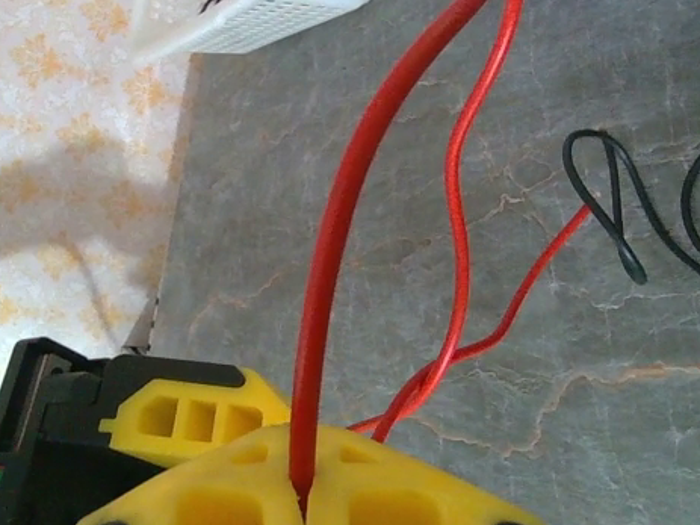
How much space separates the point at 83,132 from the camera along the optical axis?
0.662 metres

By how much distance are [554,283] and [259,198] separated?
29.2cm

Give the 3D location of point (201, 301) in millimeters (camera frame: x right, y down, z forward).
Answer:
(-147, 39, 579)

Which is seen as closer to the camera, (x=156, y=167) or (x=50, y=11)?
(x=50, y=11)

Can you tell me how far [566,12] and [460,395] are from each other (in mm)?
202

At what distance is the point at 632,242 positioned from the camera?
10.19 inches

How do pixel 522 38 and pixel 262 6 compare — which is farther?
pixel 262 6

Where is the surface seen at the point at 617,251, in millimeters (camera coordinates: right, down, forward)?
(116, -5, 264)

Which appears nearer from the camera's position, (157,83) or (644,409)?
(644,409)

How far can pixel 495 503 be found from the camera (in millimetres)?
70

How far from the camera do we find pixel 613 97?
0.890 ft

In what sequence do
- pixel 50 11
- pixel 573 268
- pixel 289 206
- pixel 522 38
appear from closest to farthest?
pixel 573 268 < pixel 522 38 < pixel 289 206 < pixel 50 11

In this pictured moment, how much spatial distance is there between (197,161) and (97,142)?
0.485ft

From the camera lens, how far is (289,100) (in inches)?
19.19

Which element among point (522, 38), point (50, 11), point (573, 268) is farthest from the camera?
point (50, 11)

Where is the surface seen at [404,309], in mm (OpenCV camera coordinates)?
(32, 28, 361)

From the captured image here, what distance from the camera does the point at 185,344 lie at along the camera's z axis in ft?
1.962

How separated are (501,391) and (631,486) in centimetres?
7.0

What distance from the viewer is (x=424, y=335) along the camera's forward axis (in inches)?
13.65

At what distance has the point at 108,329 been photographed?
0.731 meters

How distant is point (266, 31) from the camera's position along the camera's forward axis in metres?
0.456

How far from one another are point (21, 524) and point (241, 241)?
38.8 centimetres

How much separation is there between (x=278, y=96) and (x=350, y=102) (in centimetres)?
10.4
